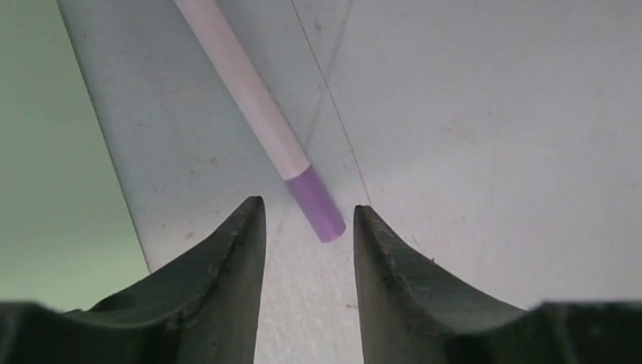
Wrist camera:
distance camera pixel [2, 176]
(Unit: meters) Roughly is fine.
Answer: About 0.19 m.
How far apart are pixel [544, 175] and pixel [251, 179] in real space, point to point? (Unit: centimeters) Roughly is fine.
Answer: About 12 cm.
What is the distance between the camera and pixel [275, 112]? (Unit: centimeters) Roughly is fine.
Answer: About 19 cm.
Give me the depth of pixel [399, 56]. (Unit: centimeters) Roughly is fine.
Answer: About 19 cm.
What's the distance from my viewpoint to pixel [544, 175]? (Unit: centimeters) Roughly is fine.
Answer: About 21 cm.
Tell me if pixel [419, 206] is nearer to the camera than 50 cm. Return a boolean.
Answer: True
